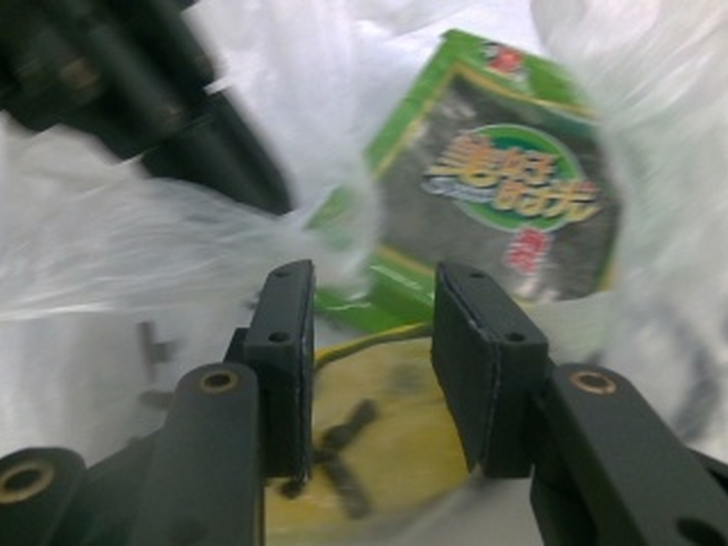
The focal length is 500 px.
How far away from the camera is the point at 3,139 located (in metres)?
0.210

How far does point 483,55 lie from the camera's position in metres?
0.200

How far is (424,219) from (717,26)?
0.681 ft

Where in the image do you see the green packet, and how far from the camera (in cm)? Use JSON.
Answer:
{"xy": [510, 180], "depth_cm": 17.7}

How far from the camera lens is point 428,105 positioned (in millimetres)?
188

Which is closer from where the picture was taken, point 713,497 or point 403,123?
point 713,497

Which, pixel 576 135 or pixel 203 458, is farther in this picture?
pixel 576 135

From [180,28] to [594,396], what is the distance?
0.115m

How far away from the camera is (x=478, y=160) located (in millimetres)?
180

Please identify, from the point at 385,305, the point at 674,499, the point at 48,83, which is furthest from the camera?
the point at 385,305

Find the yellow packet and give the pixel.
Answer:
(385, 453)

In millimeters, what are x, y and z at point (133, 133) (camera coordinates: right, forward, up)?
(-52, 108, 32)

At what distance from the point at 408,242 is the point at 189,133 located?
0.076 meters

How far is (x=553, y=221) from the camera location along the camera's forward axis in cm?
17.0

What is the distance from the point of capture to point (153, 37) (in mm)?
113

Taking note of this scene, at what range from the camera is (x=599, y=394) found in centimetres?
6.7

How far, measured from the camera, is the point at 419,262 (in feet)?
0.526

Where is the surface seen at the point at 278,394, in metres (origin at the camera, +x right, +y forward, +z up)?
(-0.013, 0.072, -0.018)

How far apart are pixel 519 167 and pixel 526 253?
0.035 metres
